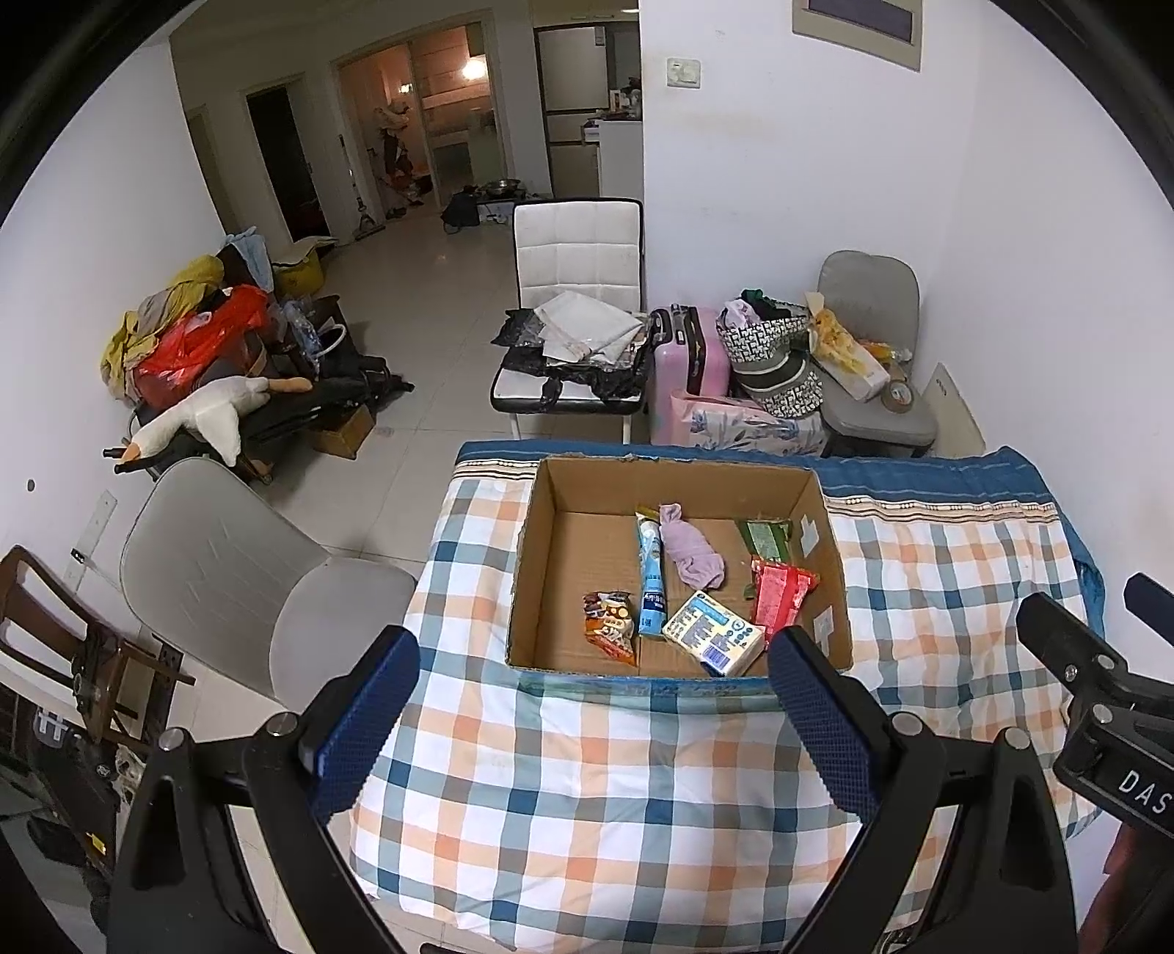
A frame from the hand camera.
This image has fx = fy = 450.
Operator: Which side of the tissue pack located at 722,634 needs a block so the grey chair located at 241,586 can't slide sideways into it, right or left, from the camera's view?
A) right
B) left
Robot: B)
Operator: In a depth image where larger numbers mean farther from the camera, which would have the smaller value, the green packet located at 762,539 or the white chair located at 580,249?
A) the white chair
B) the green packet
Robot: B)
